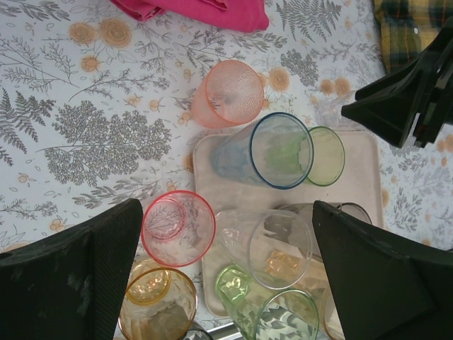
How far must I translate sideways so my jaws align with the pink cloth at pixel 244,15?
right: 0.025 m

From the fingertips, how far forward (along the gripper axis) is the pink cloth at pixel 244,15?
0.367 m

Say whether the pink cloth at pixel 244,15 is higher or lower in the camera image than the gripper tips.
higher

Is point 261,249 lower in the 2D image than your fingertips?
yes

